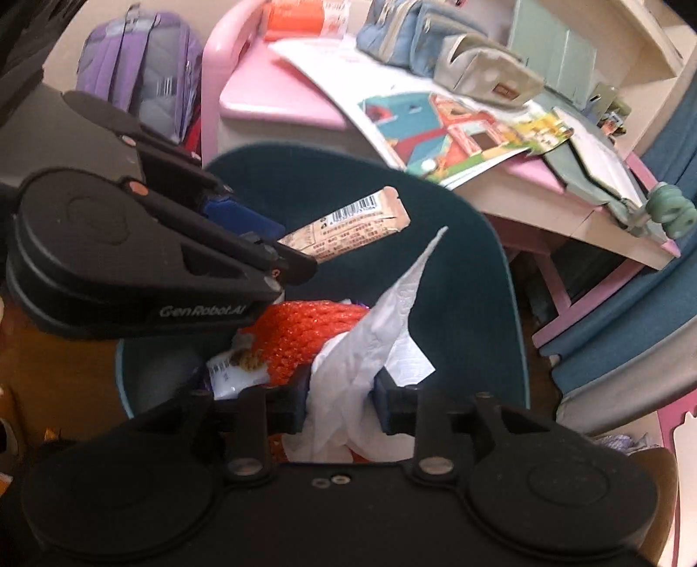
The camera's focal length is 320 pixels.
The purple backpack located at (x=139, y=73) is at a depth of 49.6 cm.
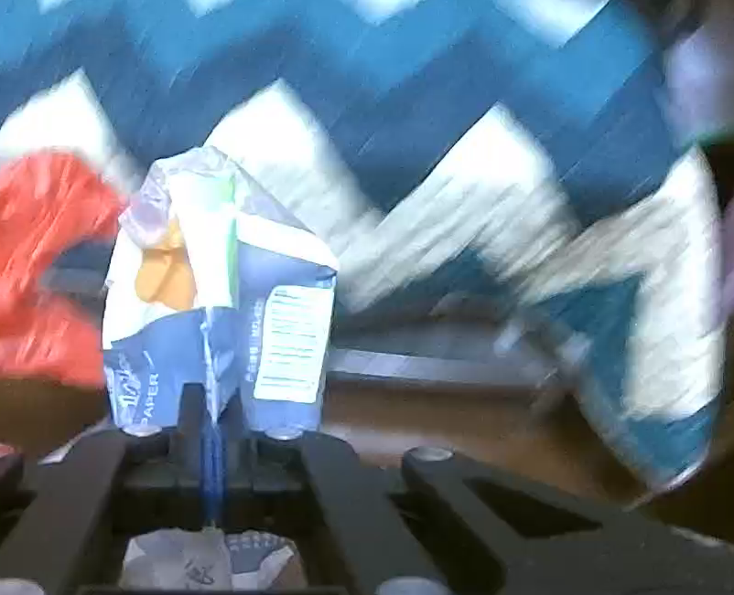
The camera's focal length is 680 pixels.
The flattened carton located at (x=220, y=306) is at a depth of 12.7 cm.
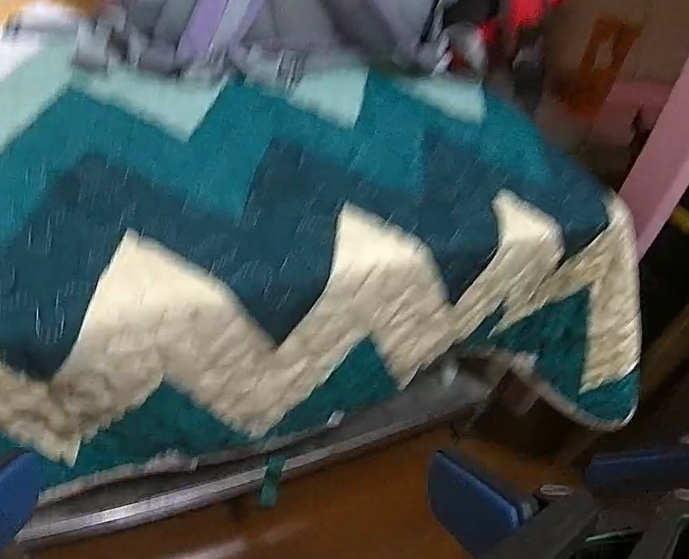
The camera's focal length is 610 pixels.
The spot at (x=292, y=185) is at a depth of 43.2 cm.
